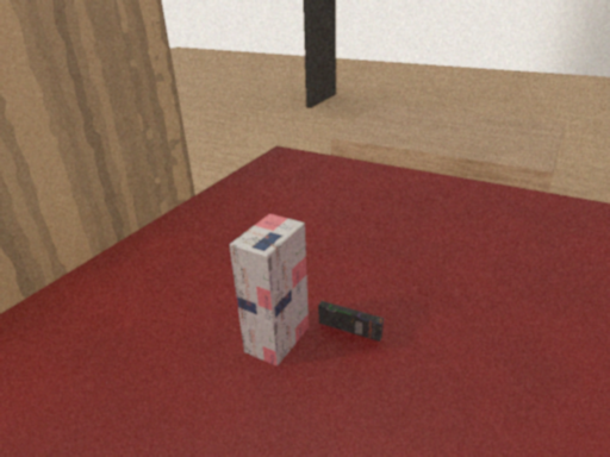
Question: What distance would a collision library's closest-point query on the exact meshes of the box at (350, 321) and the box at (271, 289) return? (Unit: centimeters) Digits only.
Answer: 1

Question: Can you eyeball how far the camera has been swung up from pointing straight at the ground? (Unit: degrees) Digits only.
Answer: 59

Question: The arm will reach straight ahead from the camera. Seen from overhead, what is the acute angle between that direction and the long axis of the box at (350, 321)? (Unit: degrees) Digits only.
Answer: 63

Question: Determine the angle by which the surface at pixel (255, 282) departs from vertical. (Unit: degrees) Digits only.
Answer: 0

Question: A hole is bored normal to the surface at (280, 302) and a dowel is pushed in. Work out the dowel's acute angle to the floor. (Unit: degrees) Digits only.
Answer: 0

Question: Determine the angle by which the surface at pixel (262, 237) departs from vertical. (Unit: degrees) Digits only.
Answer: 90

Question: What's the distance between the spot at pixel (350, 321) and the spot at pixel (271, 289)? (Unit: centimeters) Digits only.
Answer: 9

